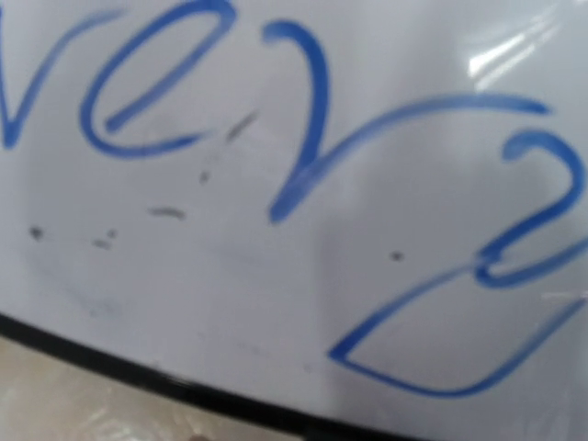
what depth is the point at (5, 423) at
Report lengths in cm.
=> The z-distance from the camera to the point at (5, 423) is 9.7 cm.
